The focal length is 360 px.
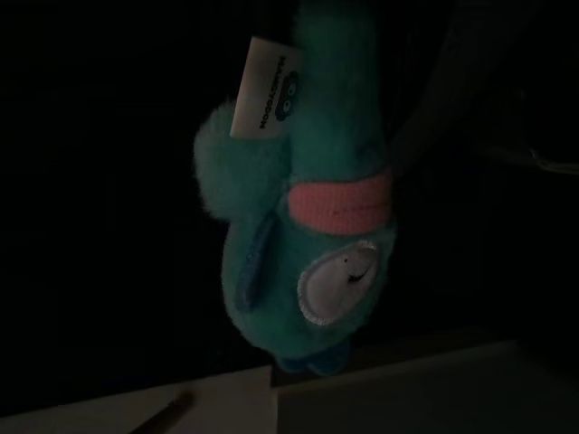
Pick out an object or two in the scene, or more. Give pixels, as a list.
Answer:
- teal plush keychain [307, 234]

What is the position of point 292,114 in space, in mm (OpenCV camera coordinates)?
(1, -23, 77)

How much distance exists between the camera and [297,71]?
7.2 centimetres

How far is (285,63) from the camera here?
7.1cm

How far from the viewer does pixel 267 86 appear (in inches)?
2.82

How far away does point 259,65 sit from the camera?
69mm

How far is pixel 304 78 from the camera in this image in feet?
0.238

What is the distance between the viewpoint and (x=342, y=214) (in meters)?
0.084

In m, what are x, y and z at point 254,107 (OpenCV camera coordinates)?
(-0.007, -0.024, 0.074)

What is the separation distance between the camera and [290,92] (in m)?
0.074

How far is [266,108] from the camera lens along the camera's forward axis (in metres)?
0.075
